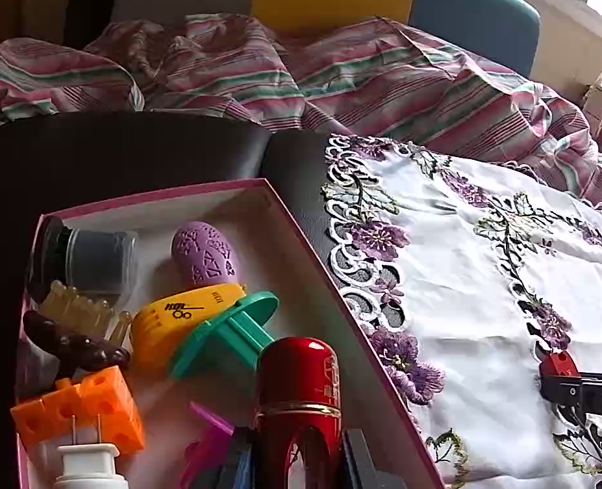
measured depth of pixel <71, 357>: 162 millimetres
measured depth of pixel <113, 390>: 158 millimetres
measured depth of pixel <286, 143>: 485 millimetres
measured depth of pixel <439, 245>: 370 millimetres
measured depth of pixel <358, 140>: 517 millimetres
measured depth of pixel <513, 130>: 610 millimetres
